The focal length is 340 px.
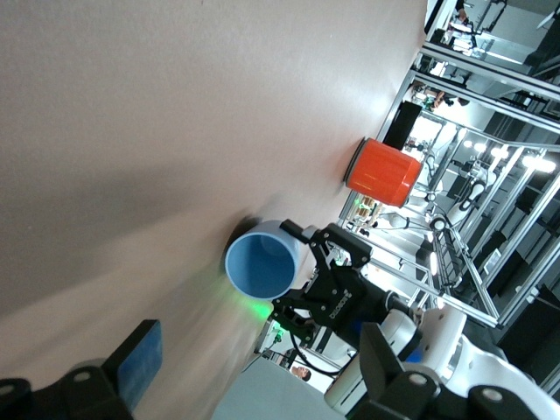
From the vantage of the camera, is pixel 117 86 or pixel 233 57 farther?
pixel 233 57

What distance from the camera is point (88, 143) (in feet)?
0.48

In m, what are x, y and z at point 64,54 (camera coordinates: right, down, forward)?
(-0.078, -0.057, 0.120)

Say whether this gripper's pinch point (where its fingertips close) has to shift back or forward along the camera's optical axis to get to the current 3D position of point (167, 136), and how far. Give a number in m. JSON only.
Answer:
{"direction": "forward", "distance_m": 0.030}

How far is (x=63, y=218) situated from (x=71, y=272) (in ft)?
0.12

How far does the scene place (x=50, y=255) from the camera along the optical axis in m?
0.15

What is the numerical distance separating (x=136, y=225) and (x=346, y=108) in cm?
52.8

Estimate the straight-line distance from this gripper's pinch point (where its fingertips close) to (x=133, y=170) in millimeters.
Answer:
111

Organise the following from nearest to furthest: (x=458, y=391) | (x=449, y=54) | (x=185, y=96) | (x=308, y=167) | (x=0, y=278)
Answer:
(x=0, y=278), (x=185, y=96), (x=458, y=391), (x=308, y=167), (x=449, y=54)

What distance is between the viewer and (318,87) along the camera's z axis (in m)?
0.41

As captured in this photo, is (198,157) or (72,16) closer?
(72,16)

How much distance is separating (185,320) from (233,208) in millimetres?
132

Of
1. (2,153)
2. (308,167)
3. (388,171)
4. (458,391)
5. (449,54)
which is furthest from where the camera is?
(449,54)

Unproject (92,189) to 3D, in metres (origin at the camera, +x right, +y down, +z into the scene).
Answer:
(-0.091, -0.012, 0.160)

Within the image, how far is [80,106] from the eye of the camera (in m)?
0.14

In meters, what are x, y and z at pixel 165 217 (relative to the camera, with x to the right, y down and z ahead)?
(-0.080, 0.003, 0.231)

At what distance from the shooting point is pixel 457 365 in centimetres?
40.4

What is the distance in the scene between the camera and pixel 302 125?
42.9cm

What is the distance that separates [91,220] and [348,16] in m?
0.37

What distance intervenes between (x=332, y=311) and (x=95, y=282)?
1.090 ft

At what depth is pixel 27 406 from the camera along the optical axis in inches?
3.88

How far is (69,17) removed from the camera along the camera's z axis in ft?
0.38

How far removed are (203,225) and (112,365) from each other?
0.18m

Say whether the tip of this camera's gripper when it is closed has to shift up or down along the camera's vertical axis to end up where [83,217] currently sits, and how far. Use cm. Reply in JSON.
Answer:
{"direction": "up", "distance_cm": 6.0}

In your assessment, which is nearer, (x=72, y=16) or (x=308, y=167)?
(x=72, y=16)

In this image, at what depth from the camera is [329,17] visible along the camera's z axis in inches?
13.54

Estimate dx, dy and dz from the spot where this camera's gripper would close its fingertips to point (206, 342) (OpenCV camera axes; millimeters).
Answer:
(-98, 119, 312)
